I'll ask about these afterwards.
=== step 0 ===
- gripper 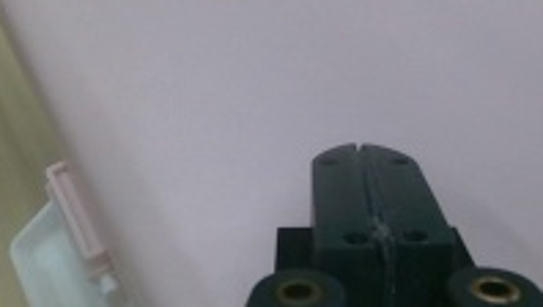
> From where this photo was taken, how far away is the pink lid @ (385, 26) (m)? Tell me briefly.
About 0.140 m.
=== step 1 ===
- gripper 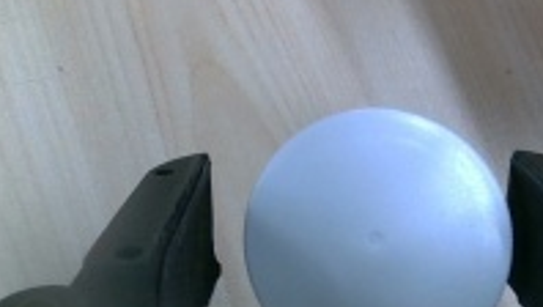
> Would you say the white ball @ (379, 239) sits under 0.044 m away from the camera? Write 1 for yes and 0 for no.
0
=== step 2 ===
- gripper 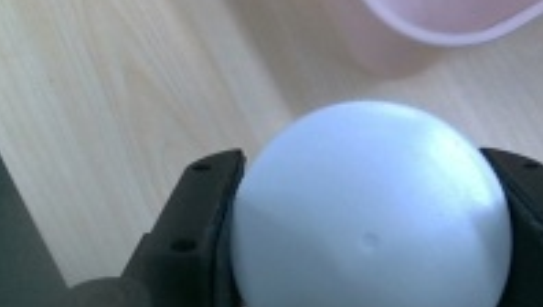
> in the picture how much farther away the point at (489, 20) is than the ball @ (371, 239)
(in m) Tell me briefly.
The point at (489, 20) is 0.175 m farther back.
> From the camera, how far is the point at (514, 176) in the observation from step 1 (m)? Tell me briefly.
0.094 m.
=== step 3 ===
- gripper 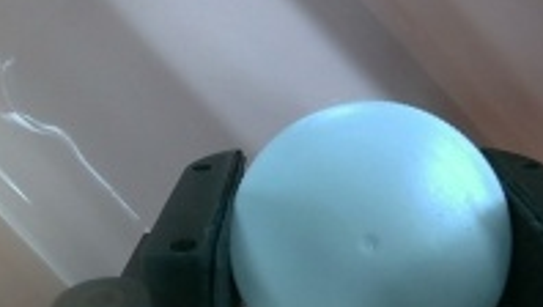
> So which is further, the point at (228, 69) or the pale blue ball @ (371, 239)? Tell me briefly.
I think the point at (228, 69).
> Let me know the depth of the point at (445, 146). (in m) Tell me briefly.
It's about 0.085 m away.
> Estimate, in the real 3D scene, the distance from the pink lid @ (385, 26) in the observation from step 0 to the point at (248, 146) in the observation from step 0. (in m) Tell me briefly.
Best guess: 0.049 m.
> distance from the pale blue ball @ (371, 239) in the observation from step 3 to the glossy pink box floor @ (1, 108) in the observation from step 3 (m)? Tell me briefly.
Just about 0.170 m.
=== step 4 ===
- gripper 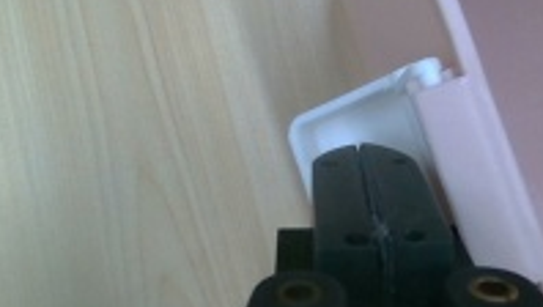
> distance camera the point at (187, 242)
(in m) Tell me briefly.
Maybe 0.217 m.
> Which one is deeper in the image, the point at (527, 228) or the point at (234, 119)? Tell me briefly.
That's the point at (234, 119).
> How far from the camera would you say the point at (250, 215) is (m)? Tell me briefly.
Its depth is about 0.216 m.
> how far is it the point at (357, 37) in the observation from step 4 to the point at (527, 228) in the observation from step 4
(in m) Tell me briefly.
Around 0.148 m.
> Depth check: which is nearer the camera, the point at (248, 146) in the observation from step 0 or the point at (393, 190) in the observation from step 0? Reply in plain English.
The point at (393, 190) in the observation from step 0, it seems.
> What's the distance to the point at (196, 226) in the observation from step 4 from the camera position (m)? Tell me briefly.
Roughly 0.218 m from the viewpoint.
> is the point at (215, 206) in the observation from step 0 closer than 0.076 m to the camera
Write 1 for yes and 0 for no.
0
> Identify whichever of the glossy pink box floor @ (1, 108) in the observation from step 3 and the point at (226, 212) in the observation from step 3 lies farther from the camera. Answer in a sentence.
That's the glossy pink box floor @ (1, 108) in the observation from step 3.
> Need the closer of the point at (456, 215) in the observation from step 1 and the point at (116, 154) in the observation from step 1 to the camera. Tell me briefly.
the point at (456, 215) in the observation from step 1
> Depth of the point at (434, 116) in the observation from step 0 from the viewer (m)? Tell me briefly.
0.116 m.
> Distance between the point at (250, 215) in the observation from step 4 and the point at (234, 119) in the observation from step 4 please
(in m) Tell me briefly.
Somewhere around 0.036 m.
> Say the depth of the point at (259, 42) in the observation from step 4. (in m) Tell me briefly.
0.225 m or so.
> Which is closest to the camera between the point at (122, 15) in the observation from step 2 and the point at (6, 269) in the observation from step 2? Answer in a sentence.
The nearer one is the point at (122, 15) in the observation from step 2.
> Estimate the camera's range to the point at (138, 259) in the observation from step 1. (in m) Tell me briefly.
I'd say 0.072 m.
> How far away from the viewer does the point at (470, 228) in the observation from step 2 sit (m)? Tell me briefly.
Its depth is about 0.082 m.
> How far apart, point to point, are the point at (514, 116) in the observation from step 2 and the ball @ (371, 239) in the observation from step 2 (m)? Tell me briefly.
0.201 m or so.
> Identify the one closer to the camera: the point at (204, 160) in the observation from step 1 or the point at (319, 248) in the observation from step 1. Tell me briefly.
That's the point at (319, 248) in the observation from step 1.
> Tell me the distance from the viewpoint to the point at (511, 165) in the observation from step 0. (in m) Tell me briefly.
Depth: 0.106 m.
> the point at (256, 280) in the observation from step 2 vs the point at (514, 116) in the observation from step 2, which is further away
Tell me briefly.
It's the point at (514, 116) in the observation from step 2.
